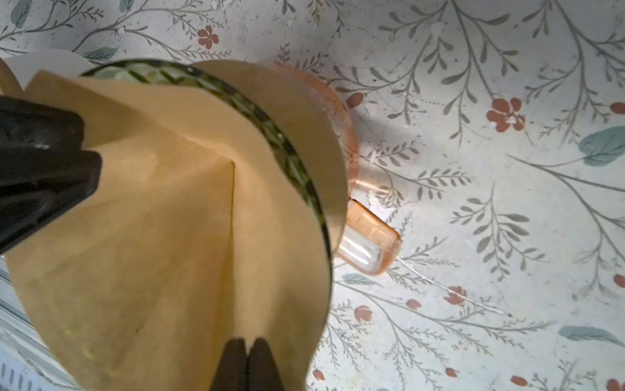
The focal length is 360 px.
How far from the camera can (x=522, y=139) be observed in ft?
0.72

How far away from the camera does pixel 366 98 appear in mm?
222

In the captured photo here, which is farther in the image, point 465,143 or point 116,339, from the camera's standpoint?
point 465,143

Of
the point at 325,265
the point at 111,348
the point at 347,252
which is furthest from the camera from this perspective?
the point at 347,252

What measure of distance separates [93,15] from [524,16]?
0.27m

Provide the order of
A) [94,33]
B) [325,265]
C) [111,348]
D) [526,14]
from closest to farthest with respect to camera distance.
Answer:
1. [325,265]
2. [111,348]
3. [526,14]
4. [94,33]

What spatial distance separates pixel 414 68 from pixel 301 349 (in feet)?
0.56

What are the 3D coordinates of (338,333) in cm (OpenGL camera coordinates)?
(1.4, -8.7, -26.7)

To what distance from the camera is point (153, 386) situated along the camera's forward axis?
10.8 cm

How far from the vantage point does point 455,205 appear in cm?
23.4

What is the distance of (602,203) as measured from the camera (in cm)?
22.5

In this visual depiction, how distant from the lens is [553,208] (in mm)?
228

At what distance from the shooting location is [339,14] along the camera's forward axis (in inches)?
8.28

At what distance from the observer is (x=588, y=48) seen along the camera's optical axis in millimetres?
204

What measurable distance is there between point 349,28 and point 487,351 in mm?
202

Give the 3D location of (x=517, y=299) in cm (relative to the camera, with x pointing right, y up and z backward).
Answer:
(11.6, -5.5, -24.5)

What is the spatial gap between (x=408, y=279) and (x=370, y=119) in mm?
98

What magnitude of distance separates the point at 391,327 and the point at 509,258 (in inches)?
3.19

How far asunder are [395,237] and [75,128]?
148 mm

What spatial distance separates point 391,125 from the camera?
0.23 m

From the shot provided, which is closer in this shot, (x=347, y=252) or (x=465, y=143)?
(x=347, y=252)

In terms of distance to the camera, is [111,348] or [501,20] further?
[501,20]

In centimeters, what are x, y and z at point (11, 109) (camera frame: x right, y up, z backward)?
(-7.0, 1.8, -7.2)
